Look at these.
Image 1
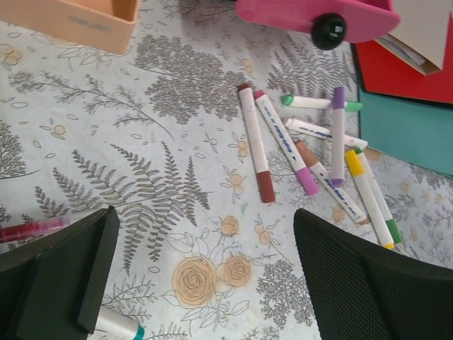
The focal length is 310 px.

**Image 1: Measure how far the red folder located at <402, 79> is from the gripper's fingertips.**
~42.1 cm

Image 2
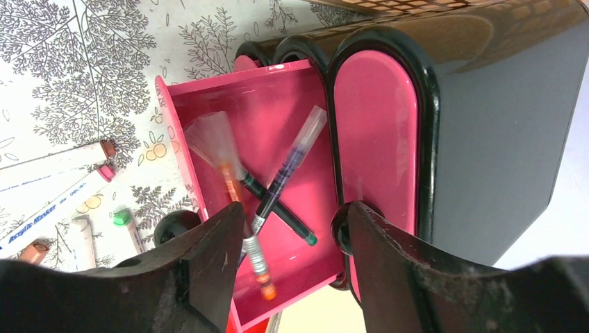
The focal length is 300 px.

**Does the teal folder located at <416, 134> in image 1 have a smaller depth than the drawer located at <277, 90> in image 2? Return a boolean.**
false

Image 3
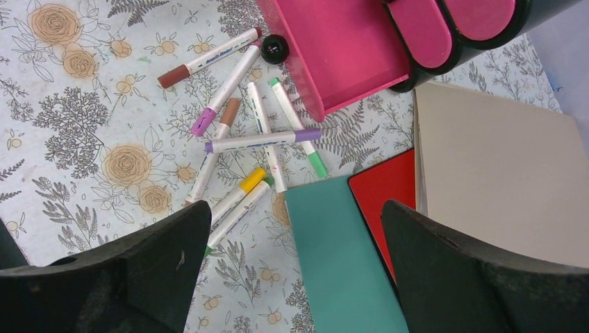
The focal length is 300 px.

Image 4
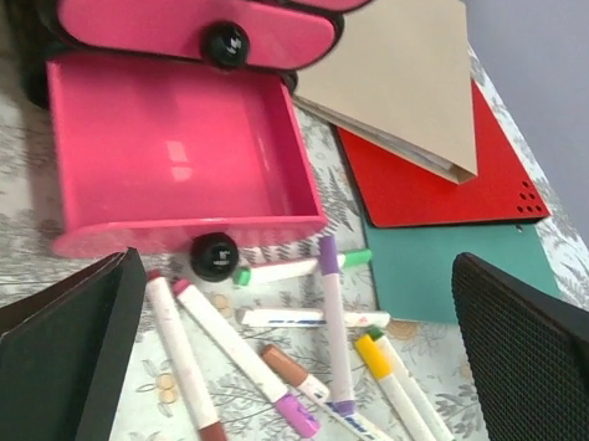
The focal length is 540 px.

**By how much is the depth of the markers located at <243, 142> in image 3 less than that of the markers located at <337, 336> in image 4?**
4.8 cm

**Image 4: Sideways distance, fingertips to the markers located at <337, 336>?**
right by 2.5 cm

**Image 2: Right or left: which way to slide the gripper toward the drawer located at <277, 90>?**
left

